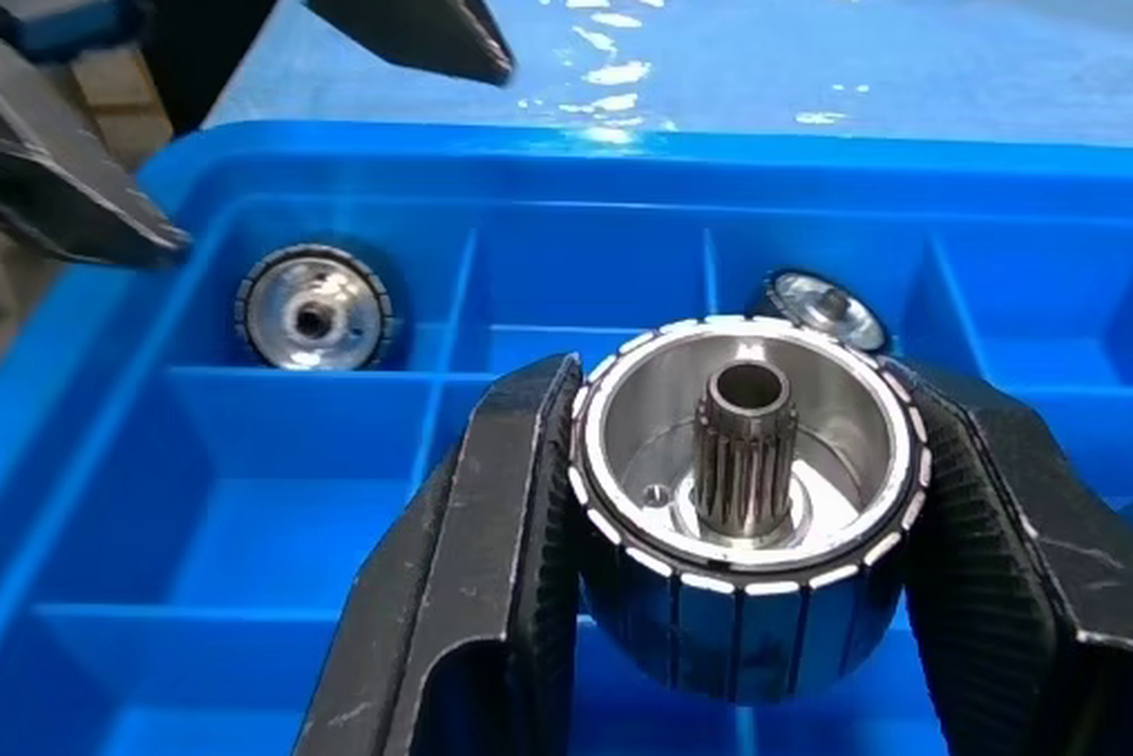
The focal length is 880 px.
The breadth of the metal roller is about 30 millimeters.
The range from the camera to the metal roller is 79 millimeters.
